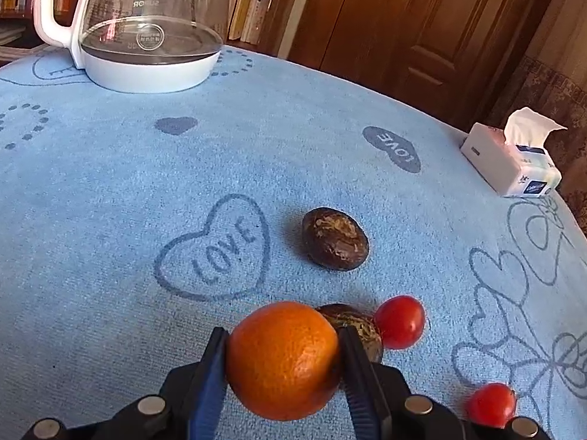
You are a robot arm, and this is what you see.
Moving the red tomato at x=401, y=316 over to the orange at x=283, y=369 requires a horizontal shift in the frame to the left.
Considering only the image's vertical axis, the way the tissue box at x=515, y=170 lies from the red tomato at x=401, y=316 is up.
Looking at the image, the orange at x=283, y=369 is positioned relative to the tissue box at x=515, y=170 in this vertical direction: down.
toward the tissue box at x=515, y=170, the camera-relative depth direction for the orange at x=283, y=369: farther
